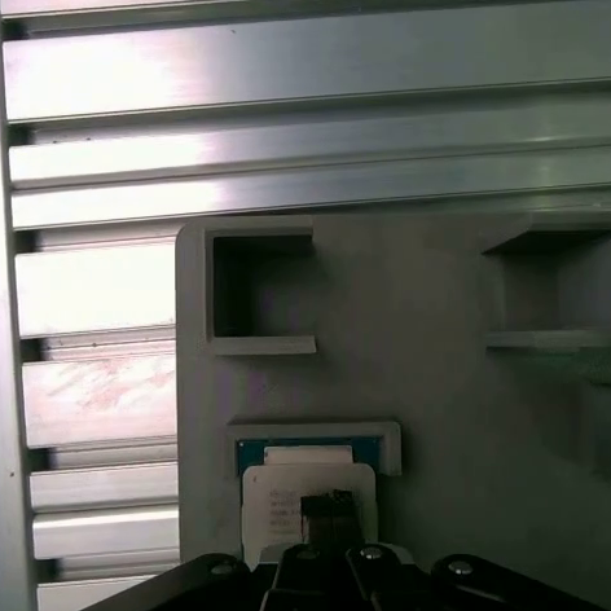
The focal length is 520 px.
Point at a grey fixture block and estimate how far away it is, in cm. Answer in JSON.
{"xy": [567, 281], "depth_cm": 17.3}
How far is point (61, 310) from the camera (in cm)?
18.7
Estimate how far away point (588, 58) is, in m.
0.190
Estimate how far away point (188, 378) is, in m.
0.180
